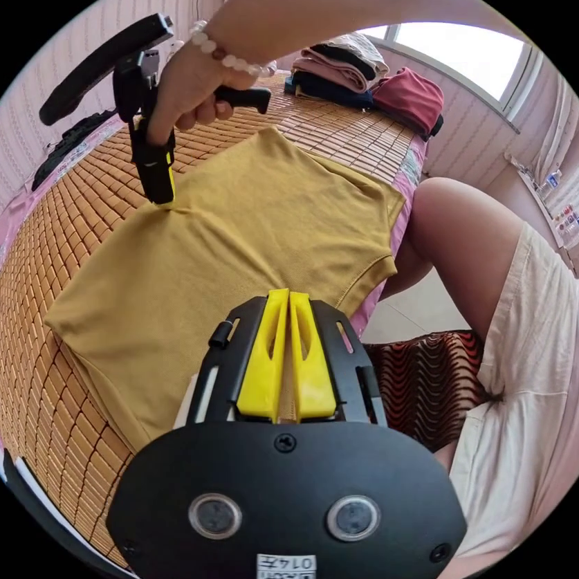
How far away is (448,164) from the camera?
1162 mm

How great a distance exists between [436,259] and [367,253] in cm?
19.8

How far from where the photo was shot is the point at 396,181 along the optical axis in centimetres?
31.8

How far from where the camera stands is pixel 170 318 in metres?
0.180

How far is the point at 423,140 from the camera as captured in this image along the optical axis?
0.497 m

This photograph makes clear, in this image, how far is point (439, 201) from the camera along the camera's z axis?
28.4 centimetres

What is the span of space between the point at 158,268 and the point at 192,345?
4.06 inches

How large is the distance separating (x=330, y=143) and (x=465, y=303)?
0.408 meters

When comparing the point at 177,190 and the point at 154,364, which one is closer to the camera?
the point at 154,364

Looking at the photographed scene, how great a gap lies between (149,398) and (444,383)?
363 millimetres

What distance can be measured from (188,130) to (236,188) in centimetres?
30.7

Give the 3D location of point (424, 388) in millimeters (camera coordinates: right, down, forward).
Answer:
(205, 150, 232)

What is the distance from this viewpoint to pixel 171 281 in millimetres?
195

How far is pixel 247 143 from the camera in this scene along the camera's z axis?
1.029 ft

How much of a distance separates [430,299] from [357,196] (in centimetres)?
113.8

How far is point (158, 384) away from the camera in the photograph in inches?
5.98

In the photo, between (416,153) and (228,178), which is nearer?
(228,178)

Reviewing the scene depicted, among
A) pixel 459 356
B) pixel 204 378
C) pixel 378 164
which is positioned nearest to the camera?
pixel 204 378

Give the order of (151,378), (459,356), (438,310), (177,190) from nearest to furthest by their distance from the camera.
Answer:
(151,378)
(459,356)
(177,190)
(438,310)

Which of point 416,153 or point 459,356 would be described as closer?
point 459,356

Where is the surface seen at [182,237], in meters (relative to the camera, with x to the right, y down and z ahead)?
(-0.133, -0.065, 0.218)

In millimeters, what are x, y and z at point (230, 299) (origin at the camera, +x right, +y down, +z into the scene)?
(-61, 10, 195)

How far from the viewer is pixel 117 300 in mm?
178
